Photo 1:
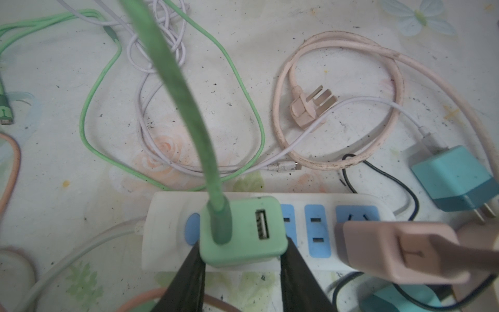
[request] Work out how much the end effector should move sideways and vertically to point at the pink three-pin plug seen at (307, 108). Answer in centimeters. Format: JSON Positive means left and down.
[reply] {"left_cm": -6.2, "down_cm": -4.7}
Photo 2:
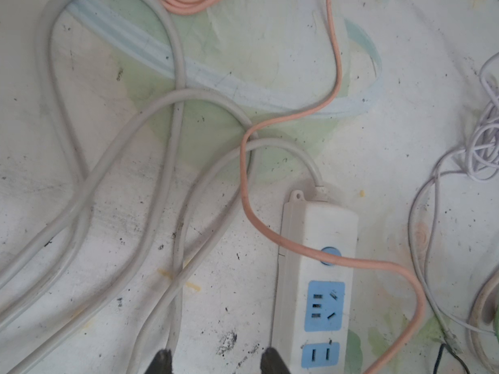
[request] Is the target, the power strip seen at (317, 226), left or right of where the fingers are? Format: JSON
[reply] {"value": "right"}
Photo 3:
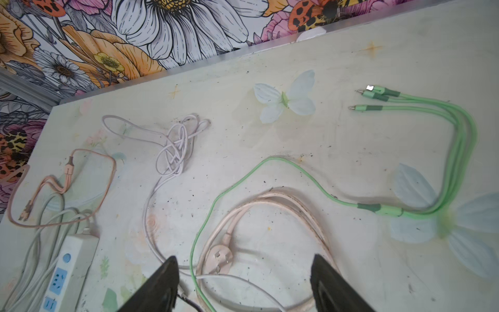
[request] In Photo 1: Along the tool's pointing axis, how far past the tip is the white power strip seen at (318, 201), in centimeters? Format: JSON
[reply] {"value_cm": 4.2}
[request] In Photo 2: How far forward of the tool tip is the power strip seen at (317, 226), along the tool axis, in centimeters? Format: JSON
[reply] {"value_cm": 10.7}
